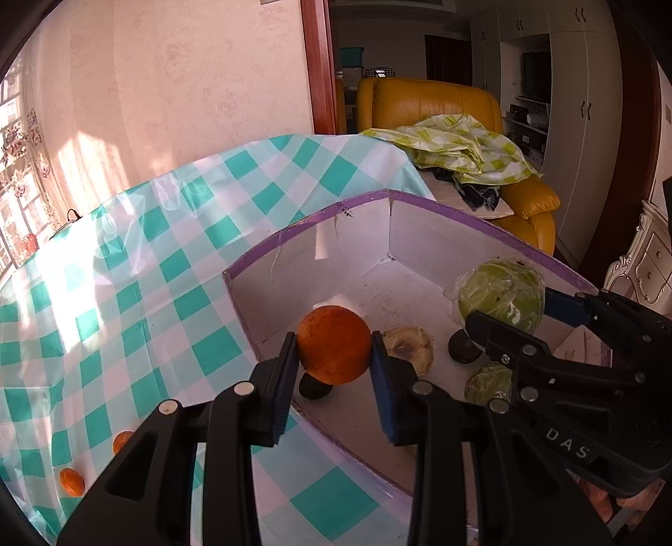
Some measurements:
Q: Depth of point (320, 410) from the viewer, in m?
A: 0.229 metres
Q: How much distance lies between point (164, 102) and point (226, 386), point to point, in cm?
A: 94.5 centimetres
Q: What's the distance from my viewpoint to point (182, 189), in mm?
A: 444 millimetres
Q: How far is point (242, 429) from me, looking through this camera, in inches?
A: 2.5 inches
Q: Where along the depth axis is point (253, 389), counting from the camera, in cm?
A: 7.7 centimetres
